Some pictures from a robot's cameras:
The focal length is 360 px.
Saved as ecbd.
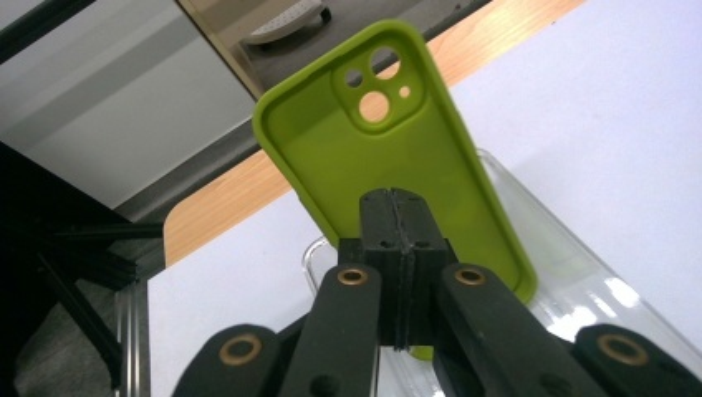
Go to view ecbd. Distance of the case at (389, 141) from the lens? Estimated at 157 millimetres.
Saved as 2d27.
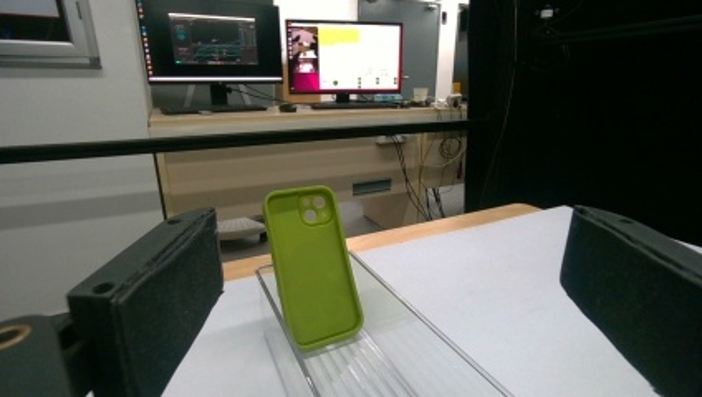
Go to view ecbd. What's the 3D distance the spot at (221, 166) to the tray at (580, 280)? Roughly 1410 millimetres in a straight line.
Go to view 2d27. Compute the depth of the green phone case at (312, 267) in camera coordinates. Approximately 358 millimetres.
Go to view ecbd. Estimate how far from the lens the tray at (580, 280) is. That's 189 millimetres.
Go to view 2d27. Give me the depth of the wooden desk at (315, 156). Close to 1575 millimetres.
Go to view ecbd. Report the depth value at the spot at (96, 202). The camera is 1086 millimetres from the spot at (96, 202).
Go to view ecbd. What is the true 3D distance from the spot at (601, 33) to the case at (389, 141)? Just about 226 millimetres.
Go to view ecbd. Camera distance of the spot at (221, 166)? Close to 1432 millimetres.
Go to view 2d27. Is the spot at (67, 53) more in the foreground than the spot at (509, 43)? Yes.
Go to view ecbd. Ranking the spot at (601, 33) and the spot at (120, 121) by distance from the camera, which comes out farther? The spot at (120, 121) is farther.
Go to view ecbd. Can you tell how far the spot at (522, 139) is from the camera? Looks like 246 millimetres.
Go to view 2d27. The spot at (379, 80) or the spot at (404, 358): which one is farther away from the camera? It would be the spot at (379, 80).
